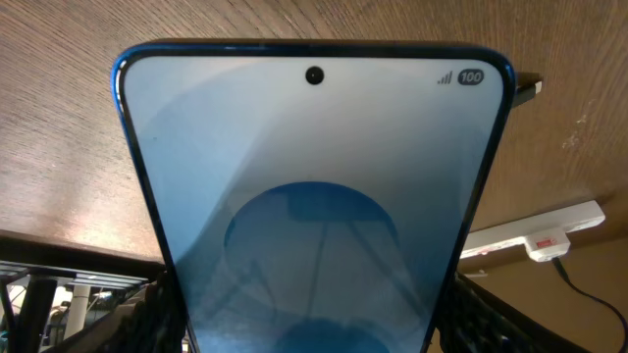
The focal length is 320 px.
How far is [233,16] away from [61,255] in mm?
336

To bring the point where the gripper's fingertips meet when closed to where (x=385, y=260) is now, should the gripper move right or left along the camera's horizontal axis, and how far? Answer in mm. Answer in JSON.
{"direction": "right", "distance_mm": 19}

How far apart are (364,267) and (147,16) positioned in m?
0.14

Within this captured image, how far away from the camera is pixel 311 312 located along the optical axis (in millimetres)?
93

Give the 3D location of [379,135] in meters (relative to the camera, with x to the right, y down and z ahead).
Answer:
(0.013, -0.009, 0.066)

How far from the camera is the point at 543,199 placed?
40.8 cm

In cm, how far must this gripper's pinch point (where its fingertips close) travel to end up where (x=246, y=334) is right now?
2.4

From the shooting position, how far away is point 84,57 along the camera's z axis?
0.15 metres

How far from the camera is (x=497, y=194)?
371 millimetres

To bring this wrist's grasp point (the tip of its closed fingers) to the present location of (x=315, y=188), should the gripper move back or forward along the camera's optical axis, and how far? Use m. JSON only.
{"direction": "back", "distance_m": 0.024}

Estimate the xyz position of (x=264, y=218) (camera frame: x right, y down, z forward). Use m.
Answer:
(-0.012, 0.010, 0.075)

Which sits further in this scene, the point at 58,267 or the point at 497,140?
the point at 58,267

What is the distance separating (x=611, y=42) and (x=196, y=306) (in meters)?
0.26

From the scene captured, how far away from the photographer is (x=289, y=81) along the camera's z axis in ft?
0.20

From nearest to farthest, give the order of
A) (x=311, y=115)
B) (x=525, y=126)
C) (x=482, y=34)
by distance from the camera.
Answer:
(x=311, y=115) → (x=482, y=34) → (x=525, y=126)

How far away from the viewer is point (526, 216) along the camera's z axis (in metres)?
0.46

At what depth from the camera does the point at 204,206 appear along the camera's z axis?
0.07 m

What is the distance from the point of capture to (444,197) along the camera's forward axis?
7.3 centimetres

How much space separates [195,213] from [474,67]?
0.218 feet

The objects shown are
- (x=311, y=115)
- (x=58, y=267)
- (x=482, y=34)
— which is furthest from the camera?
(x=58, y=267)

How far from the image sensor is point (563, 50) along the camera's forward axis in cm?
18.7

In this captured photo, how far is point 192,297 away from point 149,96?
0.183 ft

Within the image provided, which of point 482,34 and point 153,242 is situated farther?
point 153,242

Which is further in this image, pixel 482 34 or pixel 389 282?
pixel 482 34

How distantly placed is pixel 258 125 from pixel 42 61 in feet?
0.48

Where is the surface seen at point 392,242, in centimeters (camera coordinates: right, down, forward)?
(2.0, 1.6, 8.0)

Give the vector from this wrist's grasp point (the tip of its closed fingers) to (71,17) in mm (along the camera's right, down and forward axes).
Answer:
(-100, -100, 36)
